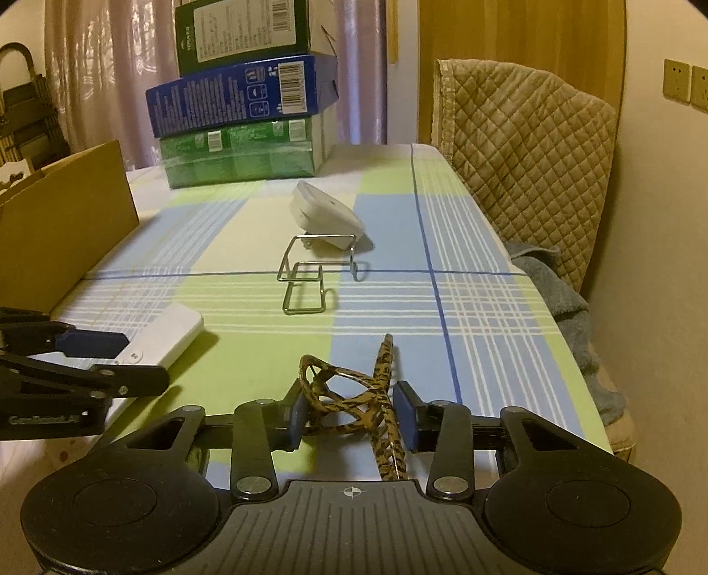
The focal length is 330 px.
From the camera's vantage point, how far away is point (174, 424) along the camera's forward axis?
0.253ft

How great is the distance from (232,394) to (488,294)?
0.661ft

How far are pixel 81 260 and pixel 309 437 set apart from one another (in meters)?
0.345

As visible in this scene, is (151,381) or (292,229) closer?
(151,381)

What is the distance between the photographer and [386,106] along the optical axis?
1.304 metres

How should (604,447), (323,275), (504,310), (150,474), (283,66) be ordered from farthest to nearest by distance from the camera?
1. (283,66)
2. (323,275)
3. (504,310)
4. (604,447)
5. (150,474)

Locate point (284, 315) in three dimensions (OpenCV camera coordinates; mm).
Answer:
(-50, 20, 241)

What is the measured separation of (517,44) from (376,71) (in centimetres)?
87.6

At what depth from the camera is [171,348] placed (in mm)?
190

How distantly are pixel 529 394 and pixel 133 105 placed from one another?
1.898 meters

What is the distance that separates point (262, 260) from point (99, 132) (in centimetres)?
183.5

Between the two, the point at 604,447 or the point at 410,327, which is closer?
the point at 604,447

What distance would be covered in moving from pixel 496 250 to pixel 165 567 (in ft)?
1.088

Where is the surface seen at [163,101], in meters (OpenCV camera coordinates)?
(-0.295, -0.296, 0.408)

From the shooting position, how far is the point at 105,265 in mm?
320

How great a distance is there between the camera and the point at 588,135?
20.57 inches

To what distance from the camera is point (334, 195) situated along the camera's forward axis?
0.423 metres

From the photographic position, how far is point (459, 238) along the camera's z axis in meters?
0.328

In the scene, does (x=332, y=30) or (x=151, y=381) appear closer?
(x=151, y=381)

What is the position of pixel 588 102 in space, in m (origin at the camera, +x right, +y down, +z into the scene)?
(0.481, -0.391, 0.491)

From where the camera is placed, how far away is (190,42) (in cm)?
35.4

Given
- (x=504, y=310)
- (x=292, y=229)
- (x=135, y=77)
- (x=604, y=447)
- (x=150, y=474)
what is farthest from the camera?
(x=135, y=77)

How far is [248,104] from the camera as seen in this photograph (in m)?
0.416
